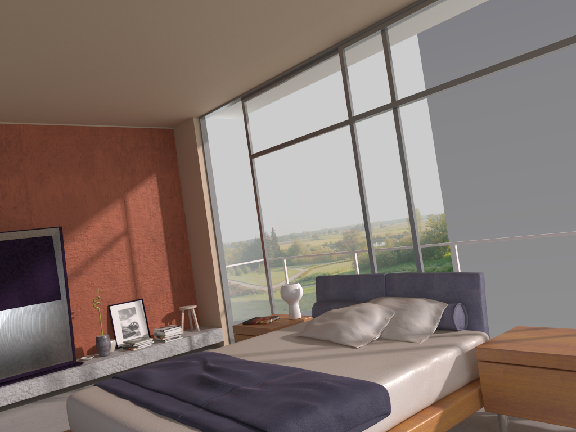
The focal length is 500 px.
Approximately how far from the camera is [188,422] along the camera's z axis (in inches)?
92.9

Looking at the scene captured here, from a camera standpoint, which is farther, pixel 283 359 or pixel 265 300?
pixel 265 300

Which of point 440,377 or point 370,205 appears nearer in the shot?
point 440,377

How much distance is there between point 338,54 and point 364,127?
63.7 feet

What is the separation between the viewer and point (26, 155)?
594 cm

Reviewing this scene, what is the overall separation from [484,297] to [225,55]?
3127 millimetres

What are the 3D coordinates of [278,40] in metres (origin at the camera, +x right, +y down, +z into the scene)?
(-0.08, -1.60, 4.55)

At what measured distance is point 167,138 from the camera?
7173 mm

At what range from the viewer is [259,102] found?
656 centimetres

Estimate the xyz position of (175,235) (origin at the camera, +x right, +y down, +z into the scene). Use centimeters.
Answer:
(-159, 28, 707)

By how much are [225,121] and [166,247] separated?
58.0 ft

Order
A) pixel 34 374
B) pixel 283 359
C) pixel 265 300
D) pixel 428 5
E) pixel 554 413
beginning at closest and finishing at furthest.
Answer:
pixel 554 413 < pixel 283 359 < pixel 428 5 < pixel 34 374 < pixel 265 300

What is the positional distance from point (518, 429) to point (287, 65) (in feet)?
12.8

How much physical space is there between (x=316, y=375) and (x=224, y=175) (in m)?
21.4

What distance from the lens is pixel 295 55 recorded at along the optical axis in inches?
198

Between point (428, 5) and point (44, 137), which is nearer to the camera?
point (428, 5)

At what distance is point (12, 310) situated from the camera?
5.26 meters

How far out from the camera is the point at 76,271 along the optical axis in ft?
20.2

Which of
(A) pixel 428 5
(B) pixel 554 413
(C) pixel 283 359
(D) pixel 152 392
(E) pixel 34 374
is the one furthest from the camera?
(E) pixel 34 374

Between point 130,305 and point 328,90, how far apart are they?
19.3m

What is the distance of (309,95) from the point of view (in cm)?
2394

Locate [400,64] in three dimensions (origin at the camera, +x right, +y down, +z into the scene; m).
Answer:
(5.44, -7.28, 24.06)

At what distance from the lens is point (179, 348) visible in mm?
6282
